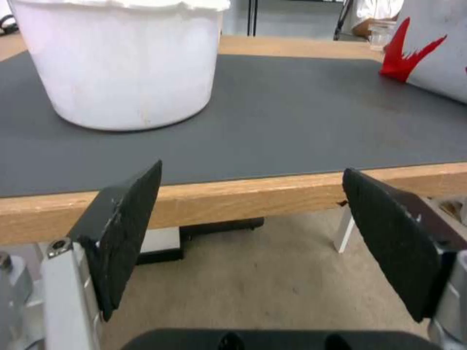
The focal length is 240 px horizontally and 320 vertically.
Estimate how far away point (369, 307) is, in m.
1.042
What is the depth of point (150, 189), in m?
0.115
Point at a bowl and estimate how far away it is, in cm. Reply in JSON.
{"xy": [121, 62], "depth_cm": 22.0}
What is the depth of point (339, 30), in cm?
219.2
